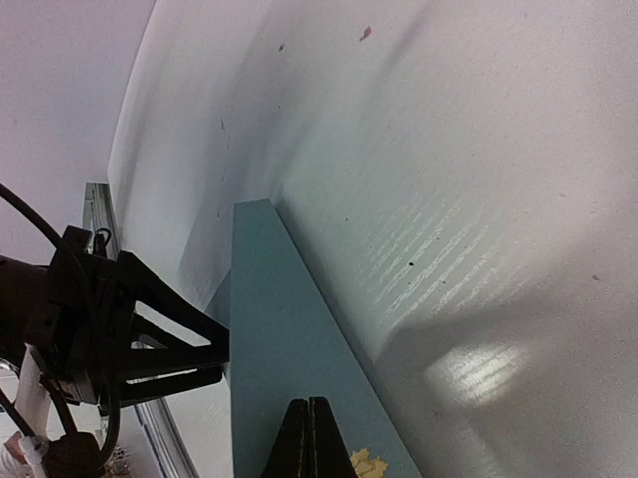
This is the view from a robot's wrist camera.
Pixel (x=299, y=258) — depth? roughly 5.4 inches
Of pixel (x=447, y=346) and pixel (x=332, y=249), which has the smaller depth? pixel (x=447, y=346)
Work out how far pixel (x=496, y=82) is from the camera's viewpoint. roughly 3.2 inches
Range to pixel (x=350, y=37)? roughly 4.8 inches
For pixel (x=161, y=195) and pixel (x=148, y=72), whose distance to the camera is larger? pixel (x=148, y=72)
